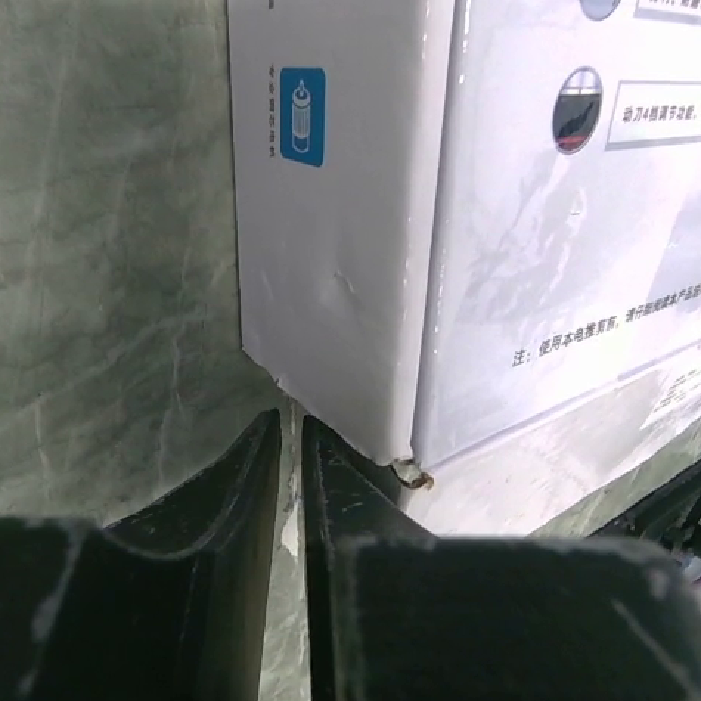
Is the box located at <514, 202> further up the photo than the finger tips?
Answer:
Yes.
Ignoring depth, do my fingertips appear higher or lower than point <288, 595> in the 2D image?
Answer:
In the 2D image, the fingertips appear higher than point <288, 595>.
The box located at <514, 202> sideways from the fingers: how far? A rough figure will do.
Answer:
Close to 4 cm right.
